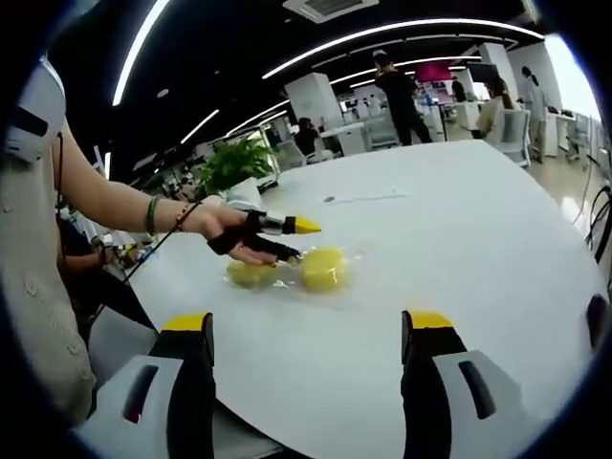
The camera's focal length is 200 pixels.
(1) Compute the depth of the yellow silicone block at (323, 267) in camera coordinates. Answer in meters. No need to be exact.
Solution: Roughly 0.32 m from the viewpoint.
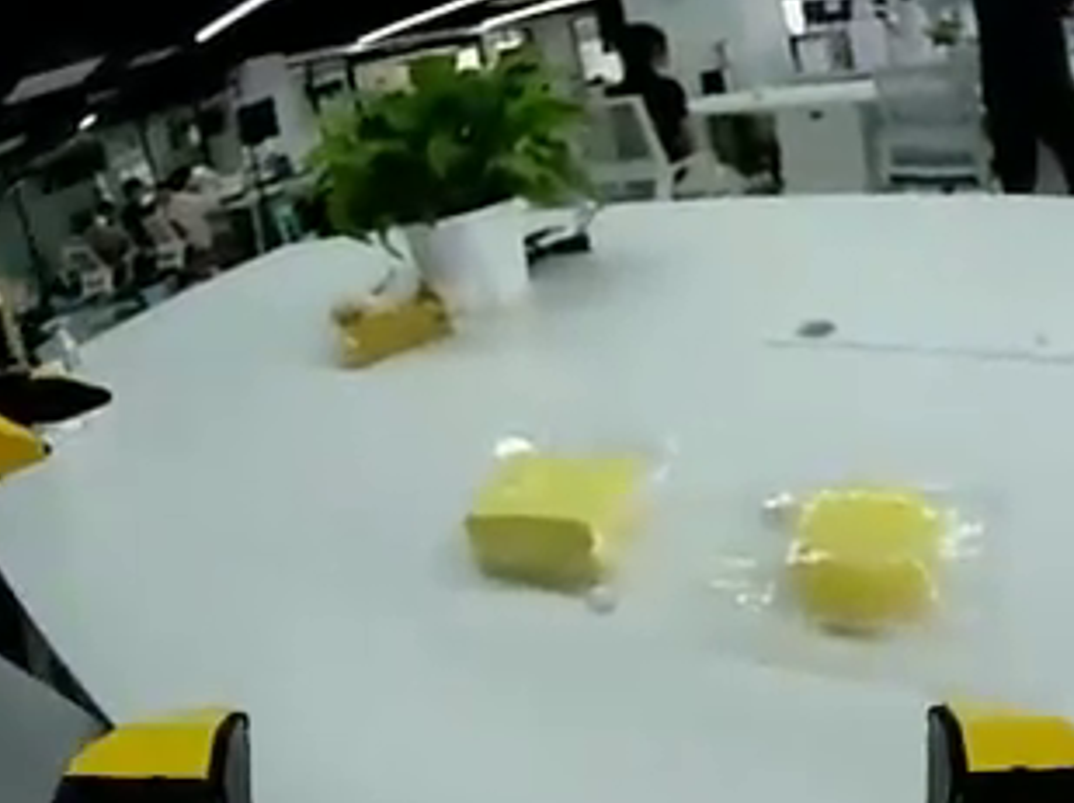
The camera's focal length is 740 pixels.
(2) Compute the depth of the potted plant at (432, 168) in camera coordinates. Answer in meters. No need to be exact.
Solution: Roughly 0.79 m from the viewpoint.
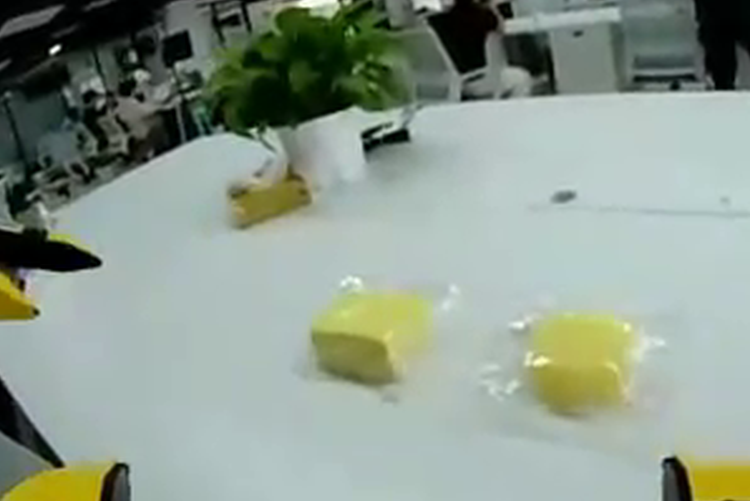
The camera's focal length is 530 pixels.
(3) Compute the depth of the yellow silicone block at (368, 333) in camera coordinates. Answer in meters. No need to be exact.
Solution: Roughly 0.43 m from the viewpoint.
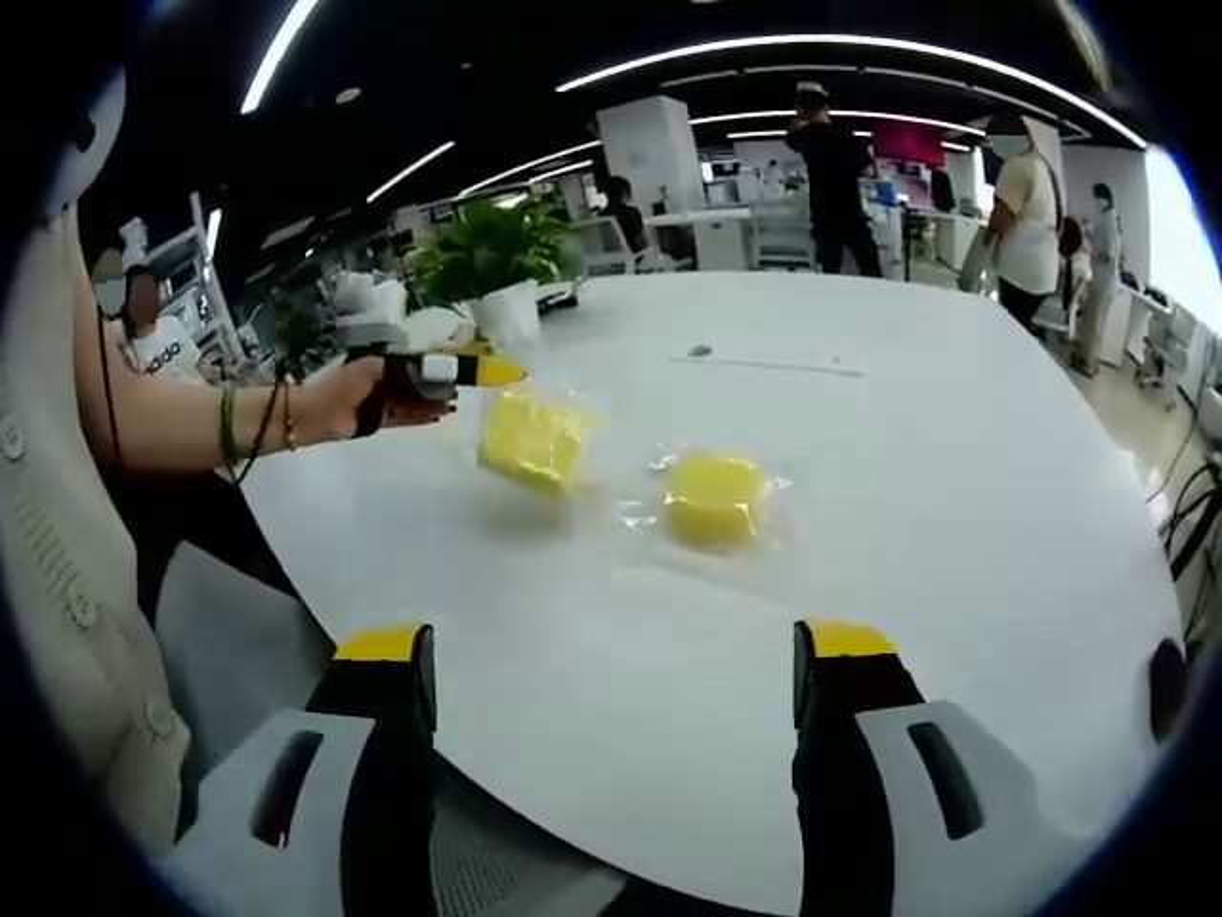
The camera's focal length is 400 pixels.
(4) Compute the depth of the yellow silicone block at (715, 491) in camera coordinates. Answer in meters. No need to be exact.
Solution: Roughly 0.31 m from the viewpoint.
